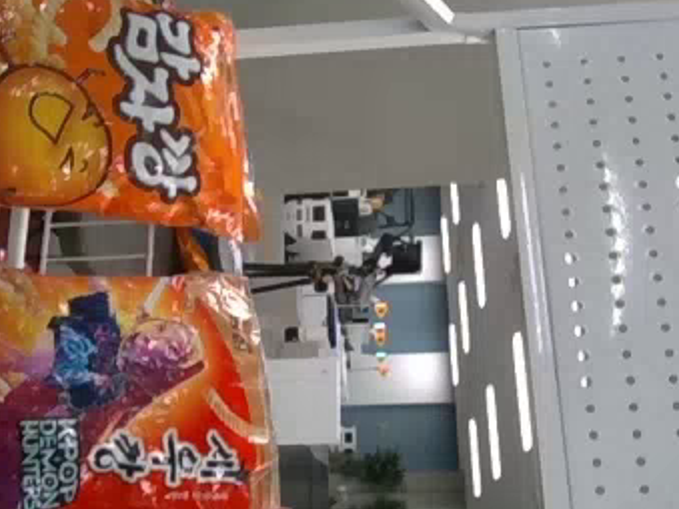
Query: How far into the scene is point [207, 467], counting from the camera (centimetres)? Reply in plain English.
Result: From the lens, point [207, 467] is about 43.9 centimetres away.
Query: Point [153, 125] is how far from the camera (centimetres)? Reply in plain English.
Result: The estimated depth of point [153, 125] from the camera is 47.8 centimetres.
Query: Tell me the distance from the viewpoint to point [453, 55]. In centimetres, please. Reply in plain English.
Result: Point [453, 55] lies at roughly 201.8 centimetres from the camera.
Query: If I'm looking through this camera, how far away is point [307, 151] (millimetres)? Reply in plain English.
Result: In camera coordinates, point [307, 151] has a depth of 2324 millimetres.
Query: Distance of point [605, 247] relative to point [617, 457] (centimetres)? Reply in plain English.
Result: The direct distance between point [617, 457] and point [605, 247] works out to 13.2 centimetres.
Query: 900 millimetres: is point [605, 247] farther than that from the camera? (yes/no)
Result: no
